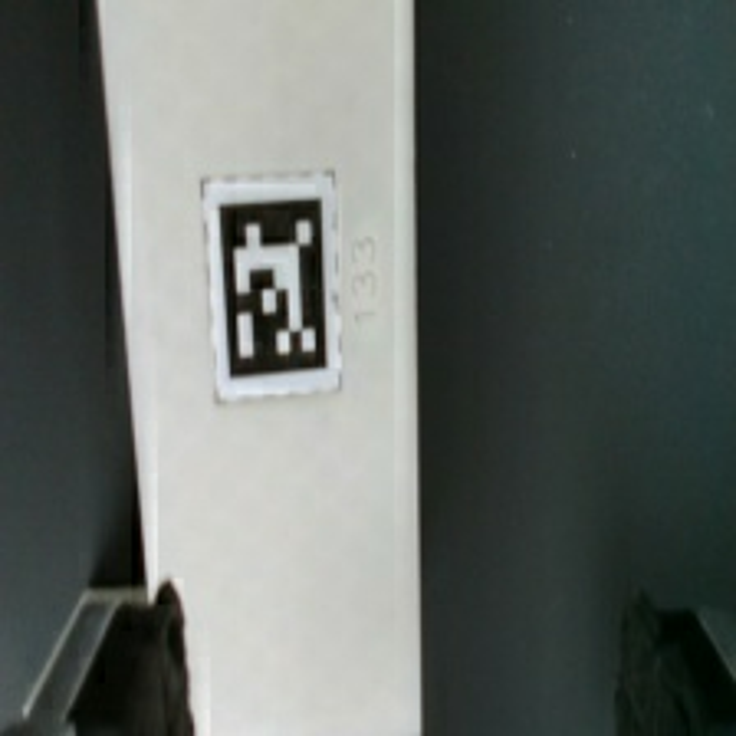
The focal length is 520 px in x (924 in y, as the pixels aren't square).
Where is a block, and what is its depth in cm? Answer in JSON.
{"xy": [280, 395], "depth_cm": 10.7}
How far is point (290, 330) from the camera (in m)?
0.105
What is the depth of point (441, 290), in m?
0.139
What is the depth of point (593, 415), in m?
0.148
